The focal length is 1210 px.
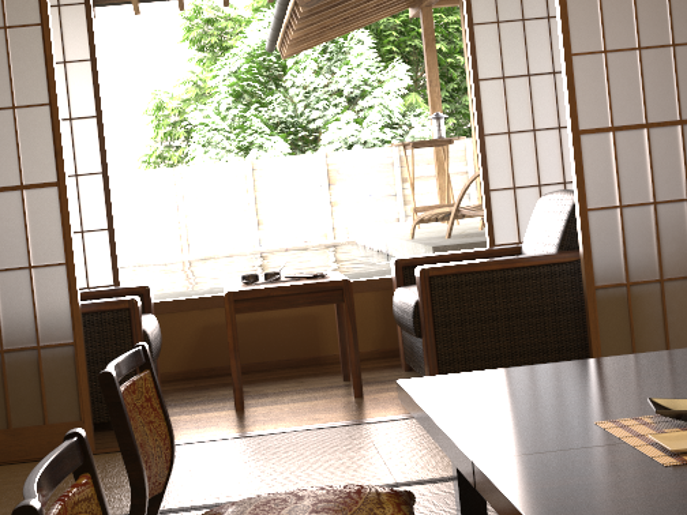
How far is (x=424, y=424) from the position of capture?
2.78 m

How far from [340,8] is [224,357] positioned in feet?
12.9

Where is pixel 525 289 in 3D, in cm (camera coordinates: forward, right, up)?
(492, 74, -13)

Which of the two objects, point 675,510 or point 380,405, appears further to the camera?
point 380,405

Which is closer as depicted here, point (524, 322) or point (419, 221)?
point (524, 322)

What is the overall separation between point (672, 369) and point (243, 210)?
9.43 metres

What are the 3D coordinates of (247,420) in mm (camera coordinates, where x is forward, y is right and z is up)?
(4809, -382, -645)

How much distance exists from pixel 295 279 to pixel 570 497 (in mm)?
3362

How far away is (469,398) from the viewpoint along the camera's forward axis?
9.37 ft

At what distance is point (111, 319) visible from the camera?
4773 mm

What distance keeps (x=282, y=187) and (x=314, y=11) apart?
3.79 metres

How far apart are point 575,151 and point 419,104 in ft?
49.0

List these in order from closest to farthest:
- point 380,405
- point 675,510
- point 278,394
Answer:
point 675,510, point 380,405, point 278,394

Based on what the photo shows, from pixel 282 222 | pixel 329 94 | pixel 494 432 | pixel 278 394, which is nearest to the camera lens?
pixel 494 432

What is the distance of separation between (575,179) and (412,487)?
1586mm

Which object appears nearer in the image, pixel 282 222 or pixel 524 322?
pixel 524 322

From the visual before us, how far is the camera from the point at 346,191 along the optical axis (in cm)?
1229

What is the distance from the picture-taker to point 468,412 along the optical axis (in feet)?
8.84

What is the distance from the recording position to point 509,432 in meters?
2.44

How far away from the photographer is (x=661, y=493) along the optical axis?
6.23ft

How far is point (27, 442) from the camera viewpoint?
443cm

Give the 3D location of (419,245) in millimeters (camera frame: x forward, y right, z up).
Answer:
(7735, 481, 75)

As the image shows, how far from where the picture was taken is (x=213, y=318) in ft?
20.1
